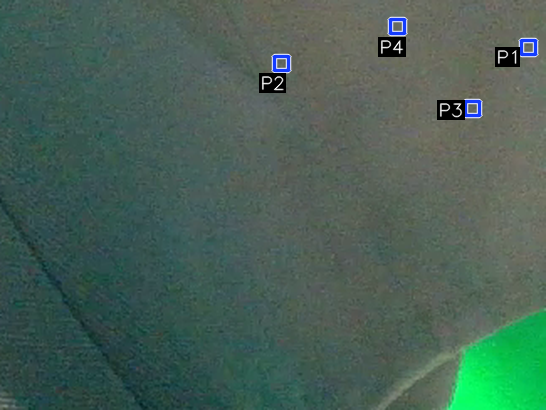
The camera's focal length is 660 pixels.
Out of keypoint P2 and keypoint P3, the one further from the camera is keypoint P3.
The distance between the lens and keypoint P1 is 19.3 cm.
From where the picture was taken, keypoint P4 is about 17.2 cm away.
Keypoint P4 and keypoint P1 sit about 4.5 cm from each other.
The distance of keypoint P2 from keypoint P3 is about 5.9 cm.
